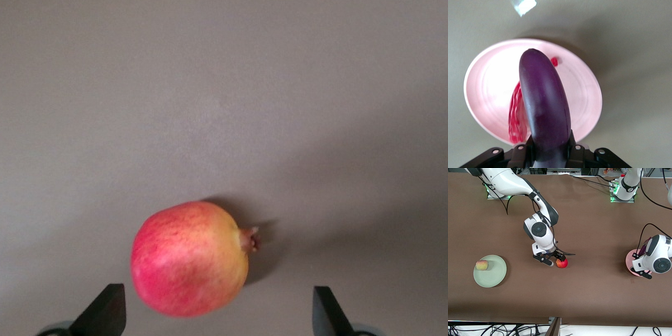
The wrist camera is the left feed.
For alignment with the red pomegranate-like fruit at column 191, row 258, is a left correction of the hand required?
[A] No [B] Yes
[B]

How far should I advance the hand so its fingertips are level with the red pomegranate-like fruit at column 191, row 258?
2.0 centimeters

